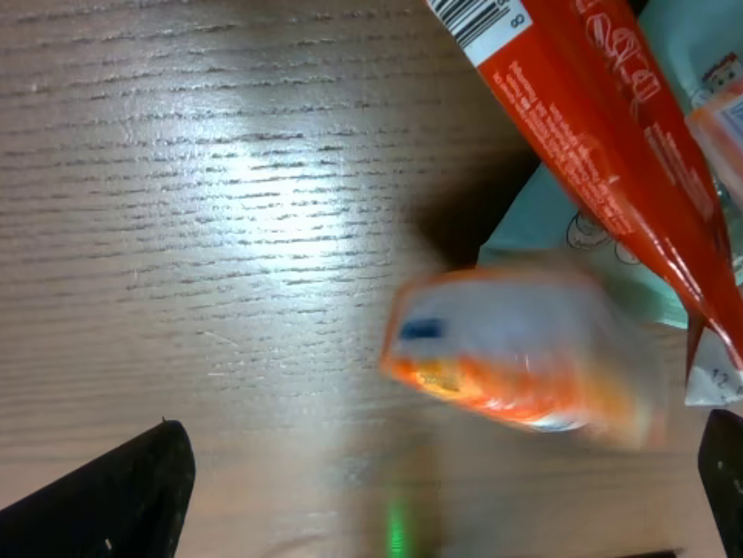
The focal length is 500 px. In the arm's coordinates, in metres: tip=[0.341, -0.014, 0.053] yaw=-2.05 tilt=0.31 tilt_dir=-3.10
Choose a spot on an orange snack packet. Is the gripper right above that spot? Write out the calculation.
Orange snack packet: pixel (567, 67)
Going straight down, the gripper lands at: (420, 370)
Error right in the picture ~ 0.031 m
Error up in the picture ~ 0.058 m
Picture right, in the arm's axes = (cos(yaw), sin(yaw)) = (cos(-2.05), sin(-2.05)) = (-0.461, -0.887)
Picture up, in the arm's axes = (-sin(yaw), cos(yaw)) = (0.887, -0.461)
Move = error right * picture right + error up * picture up = 0.031 * (-0.461, -0.887) + 0.058 * (0.887, -0.461) = (0.037, -0.054) m
New position = tip + move = (0.341, -0.014) + (0.037, -0.054) = (0.378, -0.068) m
Distance to move = sqrt(0.037**2 + (-0.054)**2) = 0.065 m
Lined up (within 0.02 m)? 0.065 >= 0.02, so no
